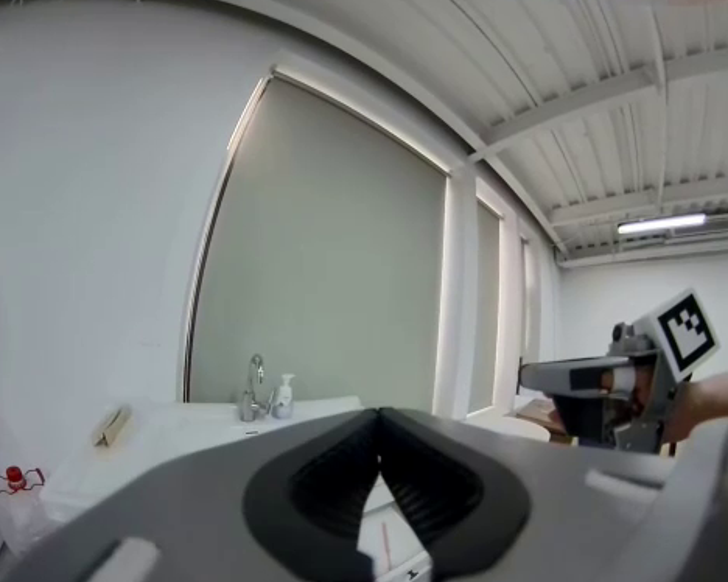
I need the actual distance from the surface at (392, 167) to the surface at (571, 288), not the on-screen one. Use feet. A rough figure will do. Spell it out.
thirteen feet
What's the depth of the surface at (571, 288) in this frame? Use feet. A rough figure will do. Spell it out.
eleven feet
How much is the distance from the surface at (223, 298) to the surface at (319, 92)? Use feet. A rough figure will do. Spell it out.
four feet
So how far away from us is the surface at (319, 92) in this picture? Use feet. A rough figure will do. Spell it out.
four feet
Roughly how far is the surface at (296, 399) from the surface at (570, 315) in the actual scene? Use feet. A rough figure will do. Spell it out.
fourteen feet
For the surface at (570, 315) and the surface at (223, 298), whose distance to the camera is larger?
the surface at (570, 315)
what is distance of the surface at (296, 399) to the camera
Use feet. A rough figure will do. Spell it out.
three feet
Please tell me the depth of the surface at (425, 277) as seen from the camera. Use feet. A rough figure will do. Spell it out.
five feet
